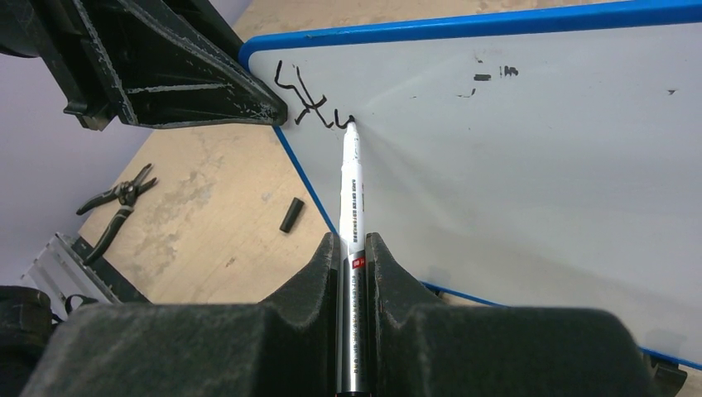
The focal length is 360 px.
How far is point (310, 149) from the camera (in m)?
0.221
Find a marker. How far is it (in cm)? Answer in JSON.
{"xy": [352, 309], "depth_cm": 9.8}
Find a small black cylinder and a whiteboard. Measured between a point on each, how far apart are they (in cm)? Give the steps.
Small black cylinder: at (295, 206), depth ≈ 40.4 cm
Whiteboard: at (527, 116), depth ≈ 13.9 cm
Offset in the image plane ≈ 14.1 cm
Depth offset = 40.4 − 13.9 = 26.5 cm
Straight-line distance = √(offset in the image plane² + depth offset²) = √(14.1² + 26.5²) = 30.0 cm
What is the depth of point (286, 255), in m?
0.389
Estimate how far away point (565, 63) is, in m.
0.118
